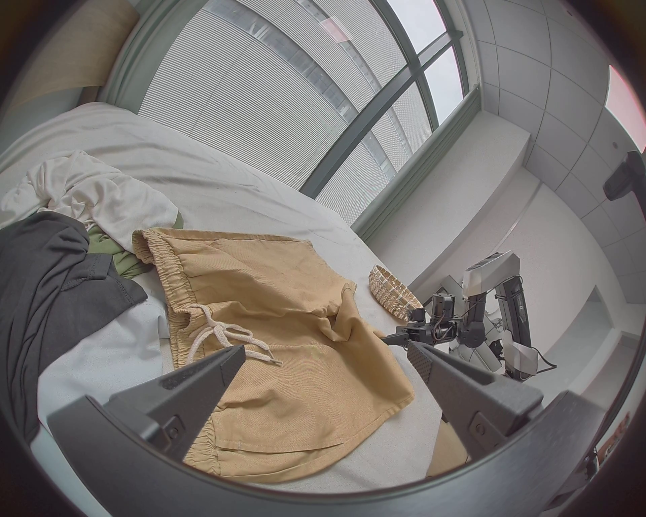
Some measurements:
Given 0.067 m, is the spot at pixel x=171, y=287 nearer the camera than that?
No.
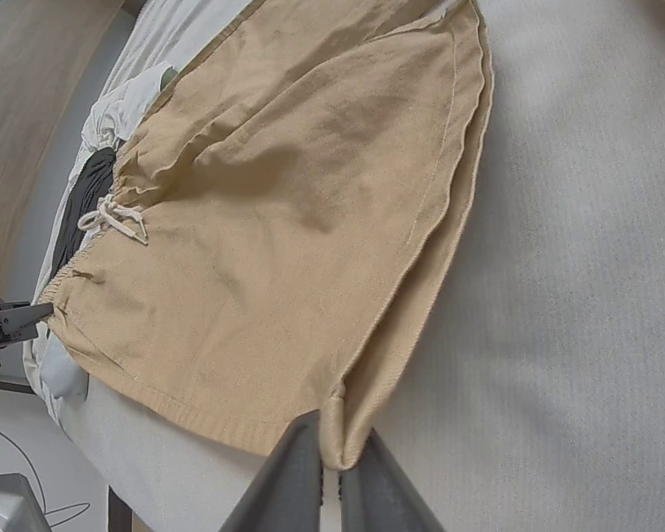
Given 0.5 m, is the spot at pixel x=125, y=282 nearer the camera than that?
Yes.
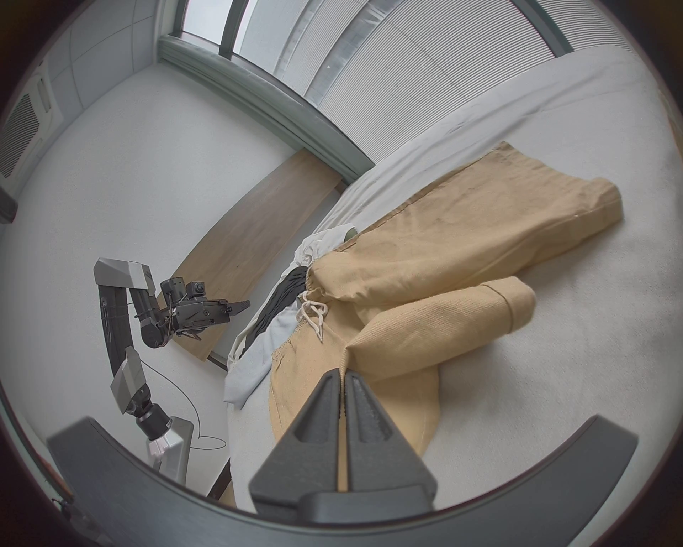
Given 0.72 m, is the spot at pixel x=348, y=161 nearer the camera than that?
No.
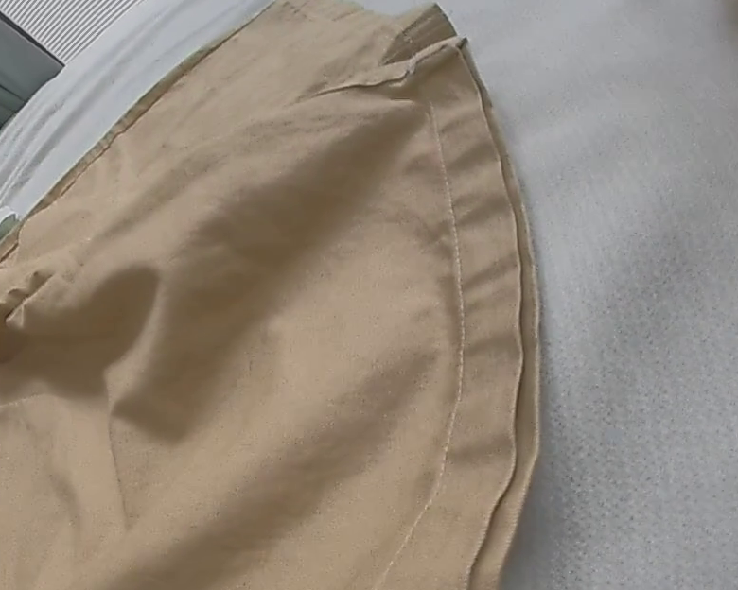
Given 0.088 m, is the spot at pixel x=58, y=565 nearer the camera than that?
No.
